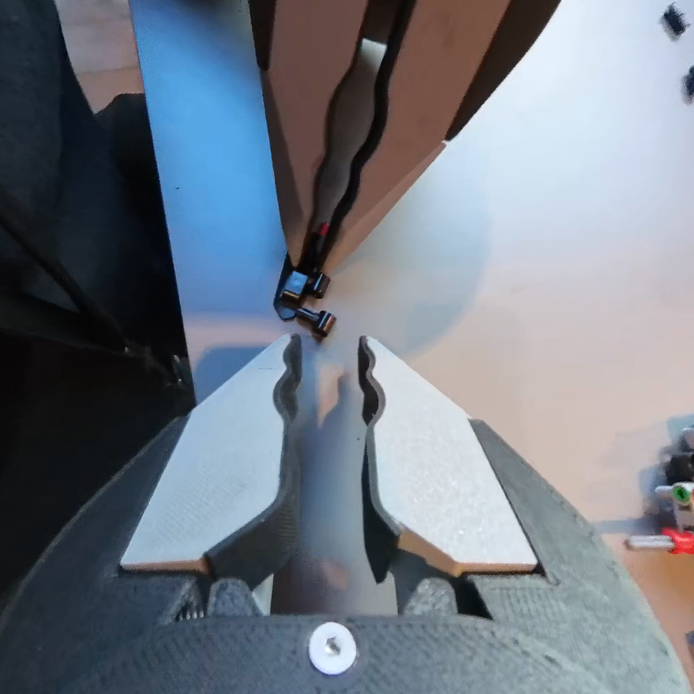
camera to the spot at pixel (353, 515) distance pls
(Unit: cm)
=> 14.2 centimetres
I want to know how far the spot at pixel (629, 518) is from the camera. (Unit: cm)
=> 15.4 centimetres
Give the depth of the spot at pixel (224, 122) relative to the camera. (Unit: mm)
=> 188 millimetres
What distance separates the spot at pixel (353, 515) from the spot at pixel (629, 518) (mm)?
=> 109 millimetres
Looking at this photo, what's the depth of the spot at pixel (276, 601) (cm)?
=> 13.0 centimetres
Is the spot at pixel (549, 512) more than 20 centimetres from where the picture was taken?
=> No
